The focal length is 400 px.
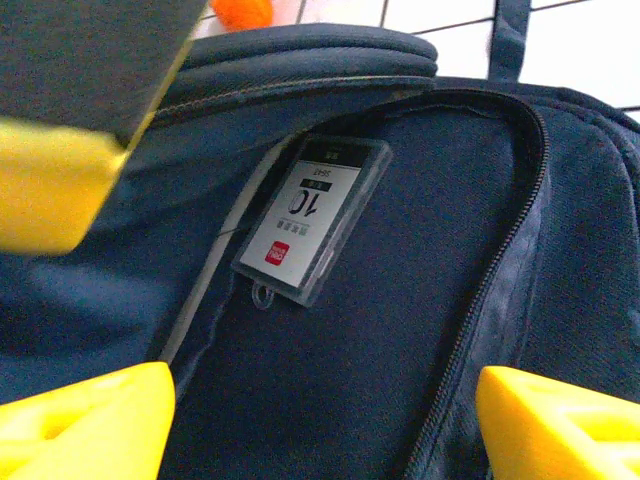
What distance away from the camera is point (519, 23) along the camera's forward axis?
0.305 metres

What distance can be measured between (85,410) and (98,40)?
0.061 metres

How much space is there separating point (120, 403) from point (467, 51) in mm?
346

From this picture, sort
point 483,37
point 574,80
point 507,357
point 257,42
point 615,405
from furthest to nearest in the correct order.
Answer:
point 483,37
point 574,80
point 507,357
point 257,42
point 615,405

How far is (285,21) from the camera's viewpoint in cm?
43.8

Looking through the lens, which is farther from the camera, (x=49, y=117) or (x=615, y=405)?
(x=615, y=405)

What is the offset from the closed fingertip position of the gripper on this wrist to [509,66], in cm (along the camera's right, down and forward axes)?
(14.3, -16.7, 20.2)

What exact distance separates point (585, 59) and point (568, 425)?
300 millimetres

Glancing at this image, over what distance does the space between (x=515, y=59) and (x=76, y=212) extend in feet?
1.068

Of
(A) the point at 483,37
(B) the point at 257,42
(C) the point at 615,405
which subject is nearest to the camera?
(C) the point at 615,405

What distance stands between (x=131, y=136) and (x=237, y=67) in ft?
0.148

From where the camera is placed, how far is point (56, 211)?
0.065 meters

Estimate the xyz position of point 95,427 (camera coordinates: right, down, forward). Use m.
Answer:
(-0.036, 0.030, 0.063)

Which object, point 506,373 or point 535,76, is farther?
point 535,76

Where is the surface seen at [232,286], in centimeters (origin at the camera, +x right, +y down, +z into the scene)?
(-4.7, 2.4, 21.8)

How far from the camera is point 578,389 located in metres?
0.078

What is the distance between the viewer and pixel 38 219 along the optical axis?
0.066 m

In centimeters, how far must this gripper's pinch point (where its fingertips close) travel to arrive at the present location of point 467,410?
6.4

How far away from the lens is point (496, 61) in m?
0.302

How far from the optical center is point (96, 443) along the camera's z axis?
0.205 feet

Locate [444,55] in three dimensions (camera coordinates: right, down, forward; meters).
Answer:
(0.105, -0.156, 0.327)

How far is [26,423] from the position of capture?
0.222 ft

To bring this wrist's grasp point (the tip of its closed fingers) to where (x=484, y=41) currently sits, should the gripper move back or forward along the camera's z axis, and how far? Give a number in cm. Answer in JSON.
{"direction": "forward", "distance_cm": 22.1}

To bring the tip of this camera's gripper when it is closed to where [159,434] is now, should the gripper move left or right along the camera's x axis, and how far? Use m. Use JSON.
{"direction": "left", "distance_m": 0.037}

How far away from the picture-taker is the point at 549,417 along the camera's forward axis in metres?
0.068

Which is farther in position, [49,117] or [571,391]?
[571,391]

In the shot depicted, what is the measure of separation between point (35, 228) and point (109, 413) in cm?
3.5
